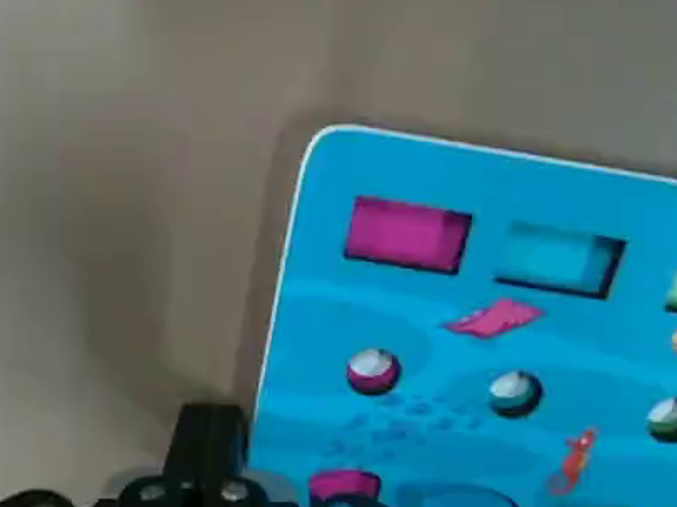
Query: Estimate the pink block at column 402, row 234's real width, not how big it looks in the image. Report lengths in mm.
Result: 12 millimeters
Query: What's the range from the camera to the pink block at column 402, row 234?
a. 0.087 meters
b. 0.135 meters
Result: b
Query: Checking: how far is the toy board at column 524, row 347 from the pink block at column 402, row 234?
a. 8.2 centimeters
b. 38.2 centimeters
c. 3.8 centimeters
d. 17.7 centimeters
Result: c
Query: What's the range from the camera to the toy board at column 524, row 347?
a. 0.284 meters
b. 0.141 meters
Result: b
